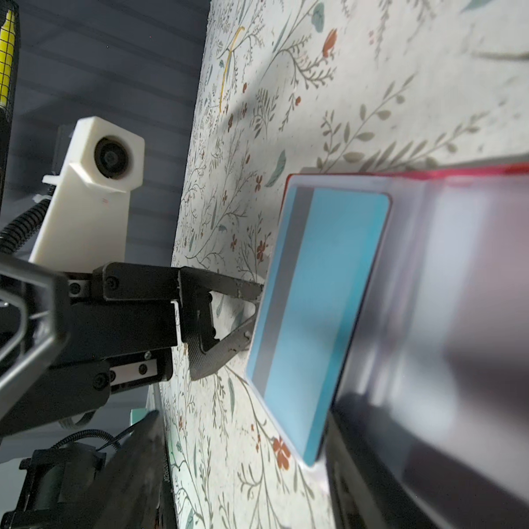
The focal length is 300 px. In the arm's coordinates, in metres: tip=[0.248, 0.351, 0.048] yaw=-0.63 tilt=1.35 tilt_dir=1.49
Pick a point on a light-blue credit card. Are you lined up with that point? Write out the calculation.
Light-blue credit card: at (324, 312)
Going straight down, the gripper lands at: (305, 427)
Error right in the image ≈ 0.021 m
Error up in the image ≈ 0.032 m
Image right, in the arm's axes = (cos(yaw), sin(yaw)) = (cos(-0.63), sin(-0.63)) = (0.808, -0.589)
Image up, in the arm's axes = (-sin(yaw), cos(yaw)) = (0.589, 0.808)
Move = error right · image right + error up · image up = 0.021 · (0.808, -0.589) + 0.032 · (0.589, 0.808) = (0.036, 0.013) m
New position = tip + move = (0.248, 0.351) + (0.036, 0.013) = (0.284, 0.364) m
Length of the move = √(0.036² + 0.013²) = 0.038 m
Lined up (within 0.02 m)? 0.038 ≥ 0.02, so no
